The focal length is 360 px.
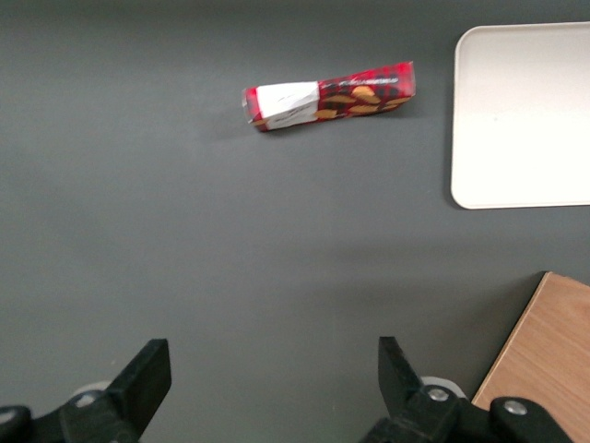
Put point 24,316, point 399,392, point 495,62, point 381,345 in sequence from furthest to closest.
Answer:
point 24,316
point 495,62
point 381,345
point 399,392

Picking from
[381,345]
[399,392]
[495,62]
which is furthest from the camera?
[495,62]

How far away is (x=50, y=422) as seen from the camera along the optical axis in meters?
0.10

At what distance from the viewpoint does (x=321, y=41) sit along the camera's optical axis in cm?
52.5

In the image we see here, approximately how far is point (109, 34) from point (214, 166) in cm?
24.2

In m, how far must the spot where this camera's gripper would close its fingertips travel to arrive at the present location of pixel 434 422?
0.09

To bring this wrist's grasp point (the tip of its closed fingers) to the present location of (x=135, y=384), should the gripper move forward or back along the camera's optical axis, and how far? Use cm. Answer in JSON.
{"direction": "back", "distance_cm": 4.7}

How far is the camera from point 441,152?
1.814 ft

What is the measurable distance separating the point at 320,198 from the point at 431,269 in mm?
217

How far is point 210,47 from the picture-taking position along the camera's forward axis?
52.6 centimetres

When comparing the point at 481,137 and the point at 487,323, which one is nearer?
the point at 481,137

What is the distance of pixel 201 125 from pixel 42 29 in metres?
0.26

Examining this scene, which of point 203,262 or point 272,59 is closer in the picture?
point 272,59

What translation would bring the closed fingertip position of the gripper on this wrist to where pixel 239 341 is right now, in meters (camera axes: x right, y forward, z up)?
(-0.088, 0.444, -0.144)

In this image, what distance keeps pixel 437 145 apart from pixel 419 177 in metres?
0.06

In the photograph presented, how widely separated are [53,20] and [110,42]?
83 mm

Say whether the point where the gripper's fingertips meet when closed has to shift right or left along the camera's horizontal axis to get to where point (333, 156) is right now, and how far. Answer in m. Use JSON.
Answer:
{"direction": "right", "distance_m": 0.067}

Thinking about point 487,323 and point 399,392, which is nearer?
point 399,392

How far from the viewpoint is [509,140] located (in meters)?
0.55

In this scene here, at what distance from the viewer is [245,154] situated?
0.55m

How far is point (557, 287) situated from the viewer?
0.55 m

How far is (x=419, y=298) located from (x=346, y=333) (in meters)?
0.14

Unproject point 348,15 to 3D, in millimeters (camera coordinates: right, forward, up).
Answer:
(73, 519, 308)

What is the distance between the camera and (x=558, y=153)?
0.55m

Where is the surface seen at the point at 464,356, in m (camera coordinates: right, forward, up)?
(0.286, 0.612, -0.224)

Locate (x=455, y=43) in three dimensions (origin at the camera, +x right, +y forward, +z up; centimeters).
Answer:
(23.4, 52.5, 27.0)

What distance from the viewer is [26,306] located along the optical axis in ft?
1.96
